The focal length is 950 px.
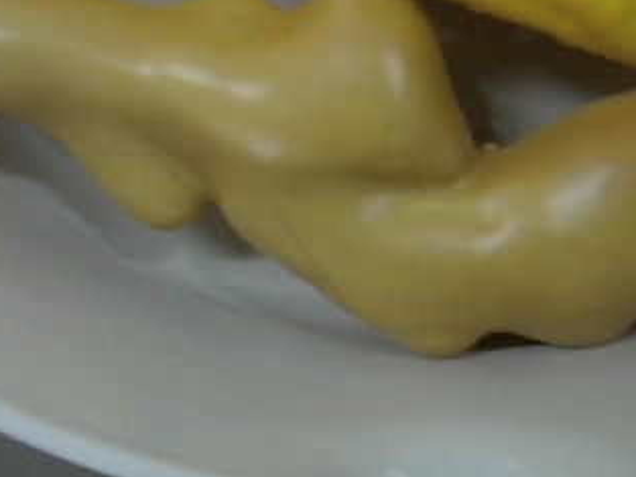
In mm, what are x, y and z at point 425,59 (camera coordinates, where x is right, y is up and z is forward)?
(16, 26, 140)

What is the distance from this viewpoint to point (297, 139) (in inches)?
5.46

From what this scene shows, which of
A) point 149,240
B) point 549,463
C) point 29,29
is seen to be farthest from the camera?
point 149,240

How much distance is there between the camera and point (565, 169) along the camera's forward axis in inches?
5.50

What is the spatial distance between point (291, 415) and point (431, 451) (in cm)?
2.1

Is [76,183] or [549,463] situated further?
[76,183]

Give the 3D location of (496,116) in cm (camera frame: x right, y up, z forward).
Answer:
(3.2, 2.2, 17.2)

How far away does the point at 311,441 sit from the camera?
0.420 feet

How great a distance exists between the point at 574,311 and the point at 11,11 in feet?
0.312

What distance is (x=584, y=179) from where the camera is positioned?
13.8 cm

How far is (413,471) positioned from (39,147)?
90mm

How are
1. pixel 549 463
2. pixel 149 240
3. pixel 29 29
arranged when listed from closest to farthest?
pixel 549 463
pixel 29 29
pixel 149 240

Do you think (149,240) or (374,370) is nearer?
(374,370)

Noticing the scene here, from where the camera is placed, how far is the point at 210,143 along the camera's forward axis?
0.470 feet

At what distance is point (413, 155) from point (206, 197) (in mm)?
37

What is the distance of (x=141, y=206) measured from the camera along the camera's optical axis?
0.157 meters

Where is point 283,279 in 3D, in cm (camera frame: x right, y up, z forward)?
(-0.6, -0.7, 17.1)

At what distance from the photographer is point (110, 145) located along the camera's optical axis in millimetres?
153

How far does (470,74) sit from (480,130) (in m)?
0.010

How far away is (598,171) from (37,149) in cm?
9.6

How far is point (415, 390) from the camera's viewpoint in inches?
5.46

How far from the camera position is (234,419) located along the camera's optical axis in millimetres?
133

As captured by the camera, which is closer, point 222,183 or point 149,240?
point 222,183
